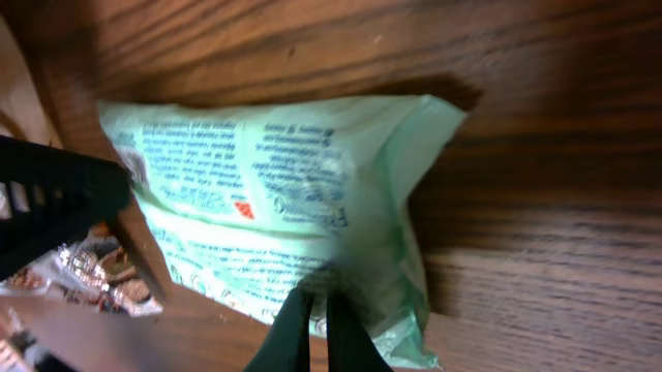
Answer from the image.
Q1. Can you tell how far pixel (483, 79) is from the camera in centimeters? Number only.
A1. 7

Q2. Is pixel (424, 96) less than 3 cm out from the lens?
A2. no

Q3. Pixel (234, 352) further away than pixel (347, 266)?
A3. yes

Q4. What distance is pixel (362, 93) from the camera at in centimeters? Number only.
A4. 8

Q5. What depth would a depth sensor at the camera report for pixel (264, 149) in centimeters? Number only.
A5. 8

